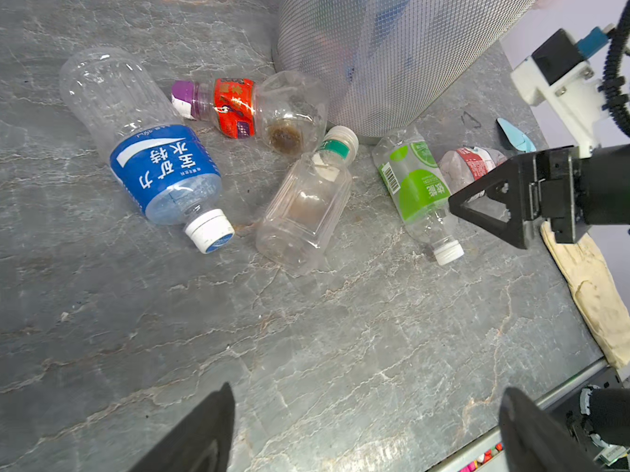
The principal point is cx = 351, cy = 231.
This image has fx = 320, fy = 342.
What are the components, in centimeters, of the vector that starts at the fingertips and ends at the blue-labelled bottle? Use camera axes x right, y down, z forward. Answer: (-14.9, -10.3, 13.7)
